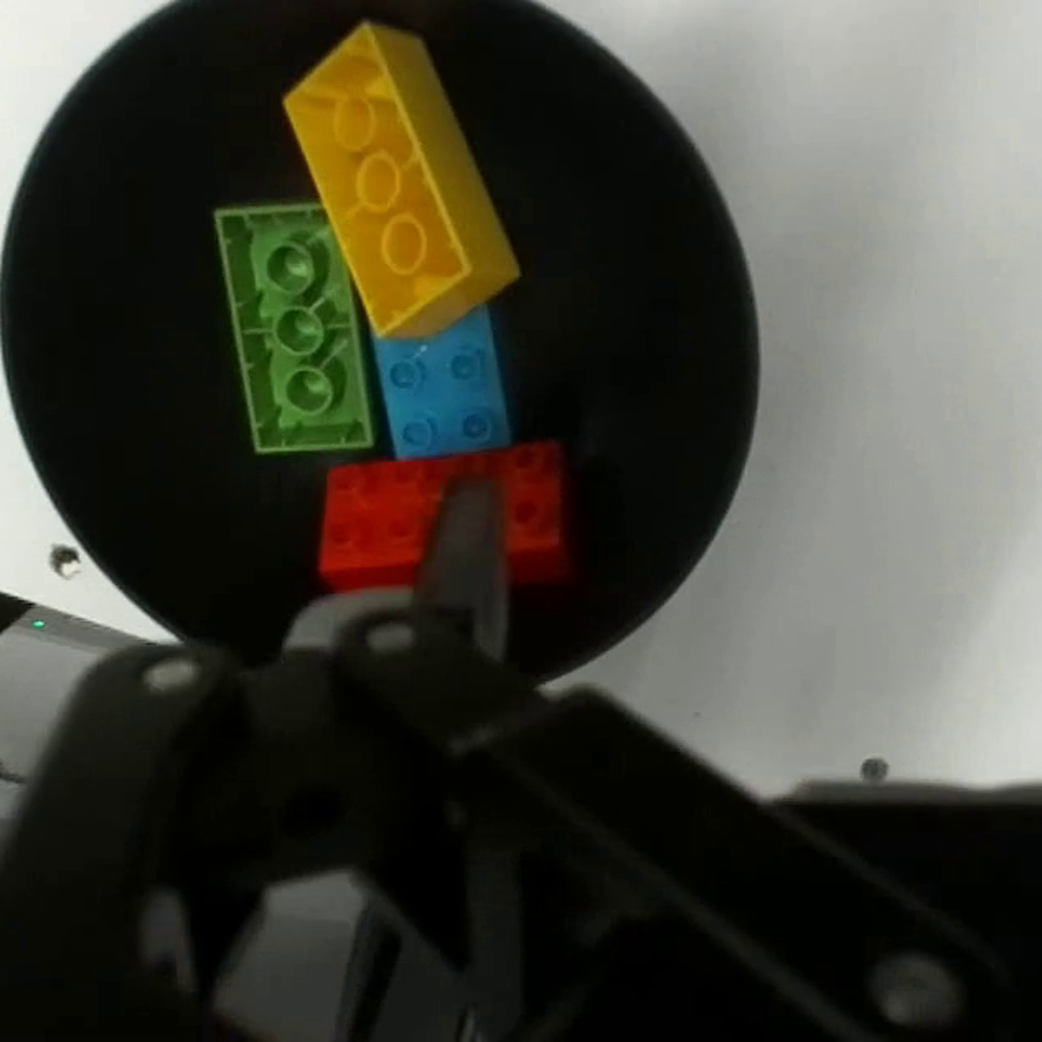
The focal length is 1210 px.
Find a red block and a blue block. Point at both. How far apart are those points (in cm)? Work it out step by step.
Red block: pixel (373, 518), depth ≈ 29.1 cm
Blue block: pixel (442, 393), depth ≈ 31.1 cm
Difference across the image ≈ 3.4 cm
Depth difference = 31.1 - 29.1 = 2.0 cm
Straight-line distance = √(difference across the image² + depth difference²) = √(3.4² + 2.0²) = 3.9 cm
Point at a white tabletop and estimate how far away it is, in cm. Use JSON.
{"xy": [962, 266], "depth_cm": 31.3}
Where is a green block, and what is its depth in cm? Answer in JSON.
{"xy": [297, 328], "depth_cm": 31.1}
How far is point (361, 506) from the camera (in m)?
0.29
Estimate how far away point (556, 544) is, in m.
0.29
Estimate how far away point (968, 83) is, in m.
0.30
